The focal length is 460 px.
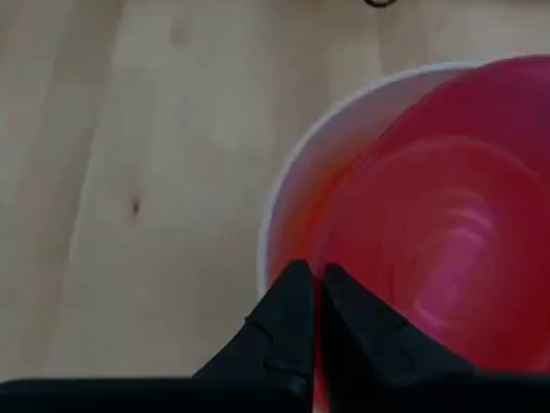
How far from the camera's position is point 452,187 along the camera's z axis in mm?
148

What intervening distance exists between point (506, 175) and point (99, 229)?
0.804 feet

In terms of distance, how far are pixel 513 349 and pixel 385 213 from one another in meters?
0.06

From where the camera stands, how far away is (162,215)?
0.31 metres

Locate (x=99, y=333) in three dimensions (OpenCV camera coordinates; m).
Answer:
(-0.105, 0.076, 0.275)

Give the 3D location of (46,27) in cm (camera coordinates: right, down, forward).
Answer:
(-18.9, -14.8, 37.7)

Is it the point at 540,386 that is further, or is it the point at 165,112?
the point at 165,112

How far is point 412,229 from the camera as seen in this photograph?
14.7 centimetres

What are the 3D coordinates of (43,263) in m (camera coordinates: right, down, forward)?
(-0.147, 0.036, 0.291)

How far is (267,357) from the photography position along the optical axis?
6.3cm

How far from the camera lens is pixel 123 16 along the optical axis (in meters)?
0.39

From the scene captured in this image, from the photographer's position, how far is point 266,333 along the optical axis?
7.0 centimetres

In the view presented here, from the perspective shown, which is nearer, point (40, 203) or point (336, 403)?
point (336, 403)

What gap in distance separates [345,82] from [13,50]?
0.27 m

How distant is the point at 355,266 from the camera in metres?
0.14

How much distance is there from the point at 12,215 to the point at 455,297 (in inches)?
11.02

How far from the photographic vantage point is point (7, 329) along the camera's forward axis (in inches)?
10.73

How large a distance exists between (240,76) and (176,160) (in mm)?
91

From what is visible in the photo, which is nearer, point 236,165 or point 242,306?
point 242,306

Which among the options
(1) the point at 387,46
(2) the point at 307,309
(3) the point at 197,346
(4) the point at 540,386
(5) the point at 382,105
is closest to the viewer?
(4) the point at 540,386

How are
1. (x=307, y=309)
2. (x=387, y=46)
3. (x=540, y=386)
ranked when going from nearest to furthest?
(x=540, y=386) < (x=307, y=309) < (x=387, y=46)

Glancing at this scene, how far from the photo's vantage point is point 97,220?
1.004 ft

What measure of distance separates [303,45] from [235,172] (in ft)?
0.44
